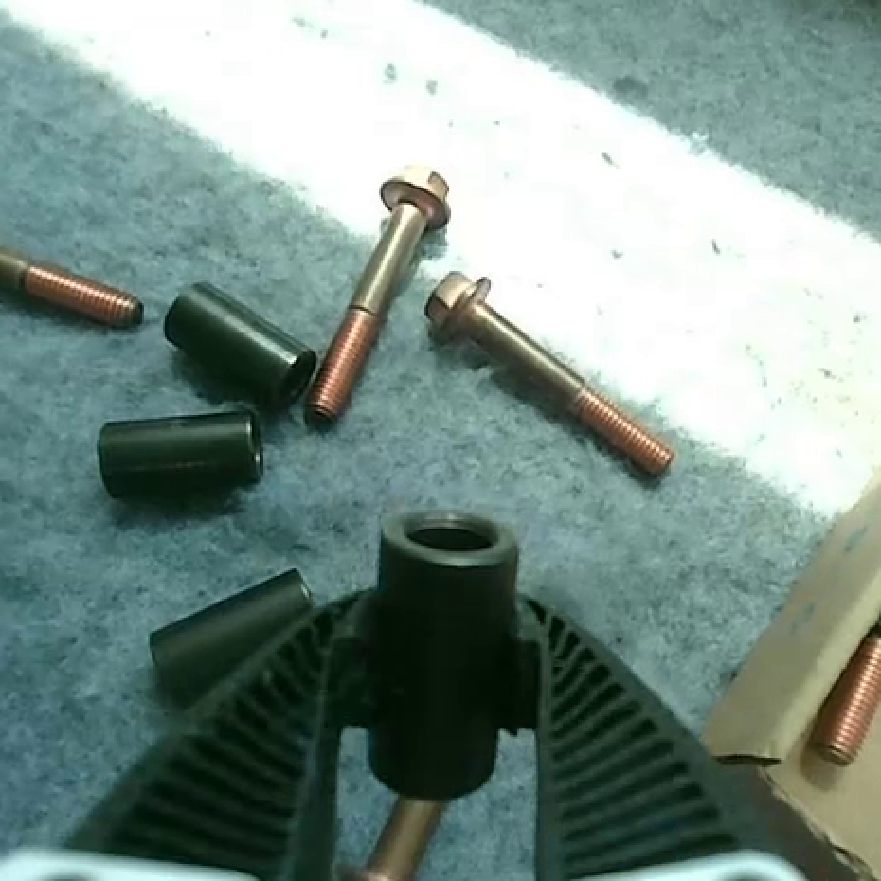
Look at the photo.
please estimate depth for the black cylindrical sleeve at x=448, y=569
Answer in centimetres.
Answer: 11.2 centimetres
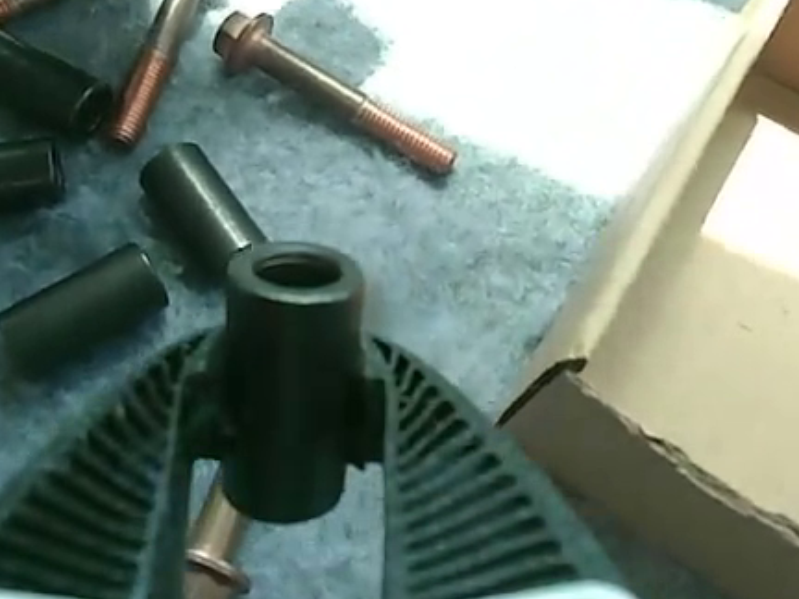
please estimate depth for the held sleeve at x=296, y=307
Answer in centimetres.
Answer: 10.7 centimetres
